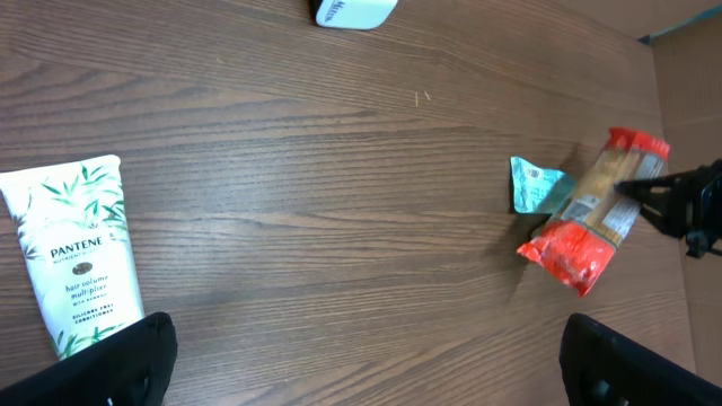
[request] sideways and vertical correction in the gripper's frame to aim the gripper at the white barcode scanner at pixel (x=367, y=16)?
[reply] right by 6 mm / up by 81 mm
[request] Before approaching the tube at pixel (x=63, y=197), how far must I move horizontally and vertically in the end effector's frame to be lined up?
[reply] left by 219 mm / down by 41 mm
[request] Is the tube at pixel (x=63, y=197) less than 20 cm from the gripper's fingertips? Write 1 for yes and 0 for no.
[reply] 0
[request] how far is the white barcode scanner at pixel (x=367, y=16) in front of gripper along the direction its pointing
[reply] 389 mm
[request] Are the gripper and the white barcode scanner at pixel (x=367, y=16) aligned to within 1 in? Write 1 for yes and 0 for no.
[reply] 0
